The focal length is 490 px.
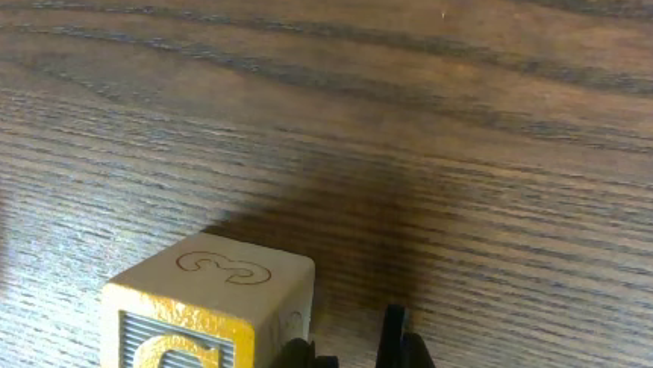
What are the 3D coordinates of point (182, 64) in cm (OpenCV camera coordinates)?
(-3.0, -2.5, 10.3)

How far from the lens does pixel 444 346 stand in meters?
0.099

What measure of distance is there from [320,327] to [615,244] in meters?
0.060

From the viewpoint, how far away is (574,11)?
8.0cm

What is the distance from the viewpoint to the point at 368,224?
0.098 meters

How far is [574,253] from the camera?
88mm

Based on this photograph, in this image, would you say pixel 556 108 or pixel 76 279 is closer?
pixel 556 108

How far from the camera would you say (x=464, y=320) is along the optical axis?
3.81 inches

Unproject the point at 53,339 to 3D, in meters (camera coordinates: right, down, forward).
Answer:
(-0.074, 0.042, 0.132)

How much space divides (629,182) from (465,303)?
0.036 m

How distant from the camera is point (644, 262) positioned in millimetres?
85

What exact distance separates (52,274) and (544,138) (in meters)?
0.121

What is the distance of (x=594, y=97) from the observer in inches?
3.24

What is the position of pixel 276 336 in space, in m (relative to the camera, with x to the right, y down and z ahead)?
(-0.009, 0.028, 0.089)

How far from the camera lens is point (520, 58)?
8.4 cm

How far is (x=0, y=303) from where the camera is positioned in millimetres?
135

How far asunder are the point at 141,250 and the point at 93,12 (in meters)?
0.055

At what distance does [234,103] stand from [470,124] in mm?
47

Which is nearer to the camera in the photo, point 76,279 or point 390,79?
point 390,79

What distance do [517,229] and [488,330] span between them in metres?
0.021
